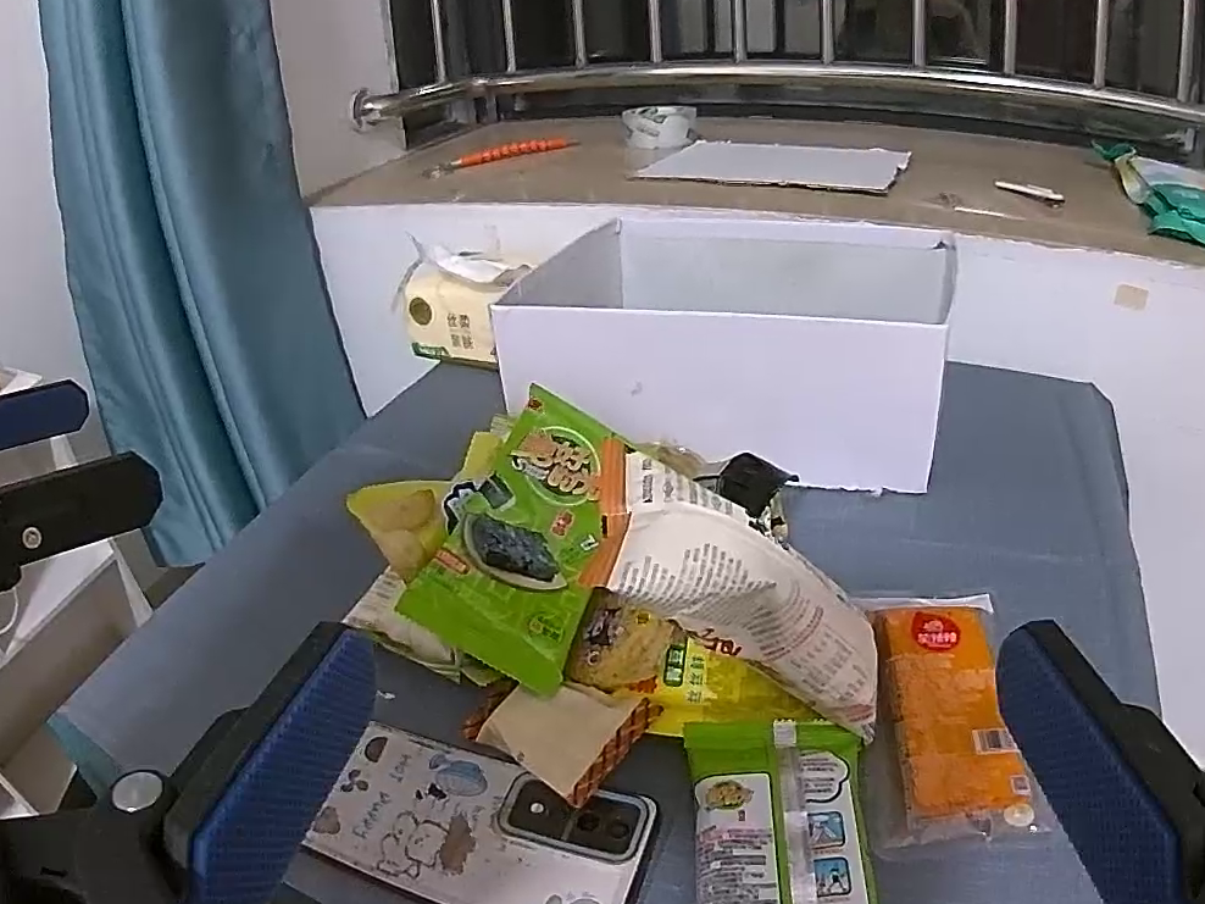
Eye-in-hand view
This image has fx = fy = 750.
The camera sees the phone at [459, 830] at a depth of 10.3 inches.
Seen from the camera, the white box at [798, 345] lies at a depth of 16.6 inches.
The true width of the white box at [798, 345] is 10.7 inches.
